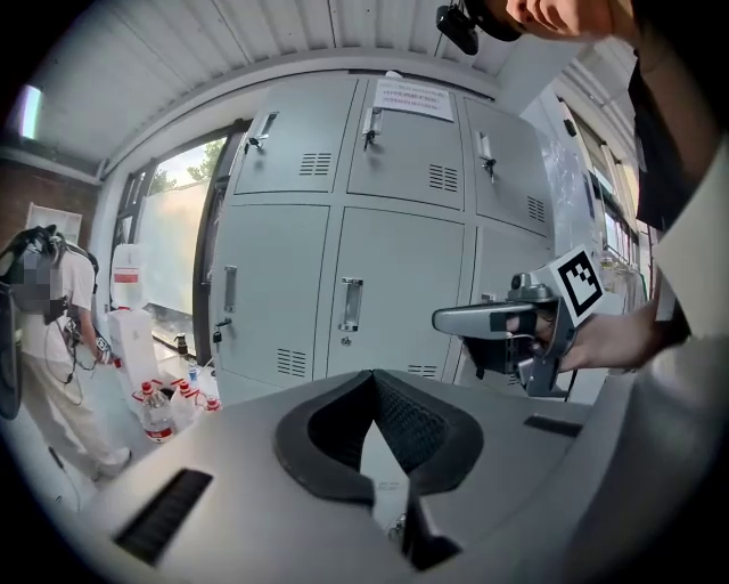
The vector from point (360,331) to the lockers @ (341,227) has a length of 22.0 centimetres.
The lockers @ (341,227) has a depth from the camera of 34.4 centimetres.
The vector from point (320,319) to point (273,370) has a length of 17.6 centimetres.
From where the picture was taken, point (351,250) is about 34.5 centimetres away.
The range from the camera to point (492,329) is 14.7 centimetres.
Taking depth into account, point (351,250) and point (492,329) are 27.9 centimetres apart.
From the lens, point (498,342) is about 17.4 centimetres away.
